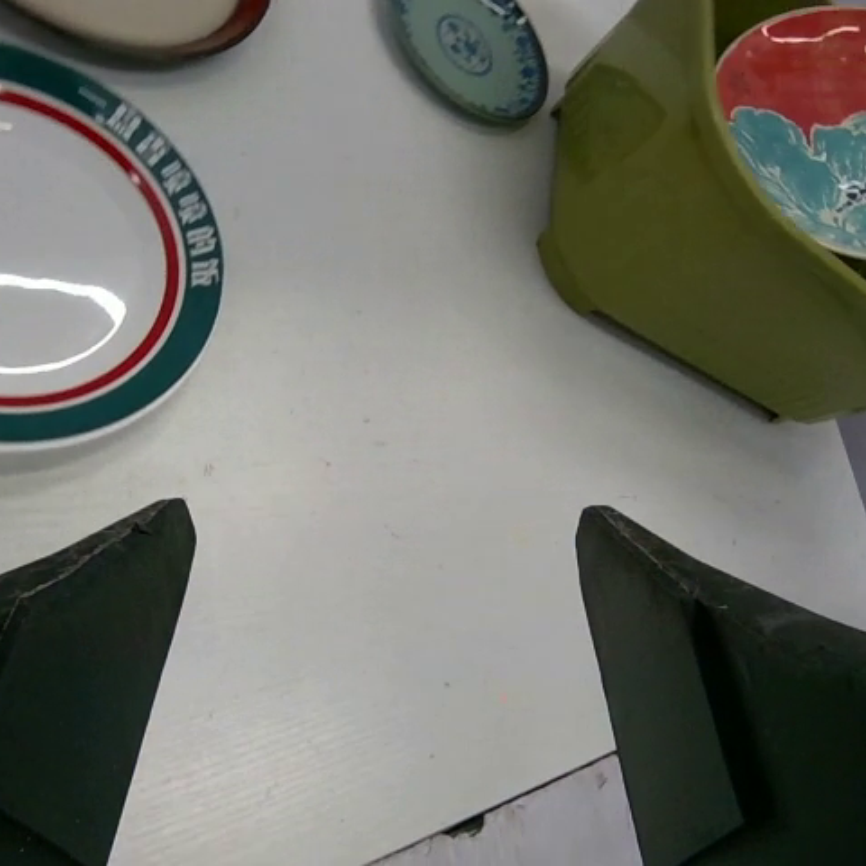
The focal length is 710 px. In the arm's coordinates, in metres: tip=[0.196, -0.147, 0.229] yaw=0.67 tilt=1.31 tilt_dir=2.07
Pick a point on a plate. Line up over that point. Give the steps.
Plate: at (33, 251)
Spot straight below the gripper: (133, 621)
Gap right in the image ≈ -0.072 m
Gap up in the image ≈ 0.165 m
Image right, in the arm's axes = (cos(yaw), sin(yaw)) = (cos(0.67), sin(0.67)) = (0.784, 0.621)
Image up, in the arm's axes = (-sin(yaw), cos(yaw)) = (-0.621, 0.784)
Move = gap right × image right + gap up × image up = -0.072 × (0.784, 0.621) + 0.165 × (-0.621, 0.784) = (-0.159, 0.085) m
Goal = tip + move = (0.196, -0.147) + (-0.159, 0.085) = (0.037, -0.062) m
Distance to move = √((-0.159)² + 0.085²) = 0.180 m
Lined up already (within 0.02 m)? 0.180 ≥ 0.02, so no
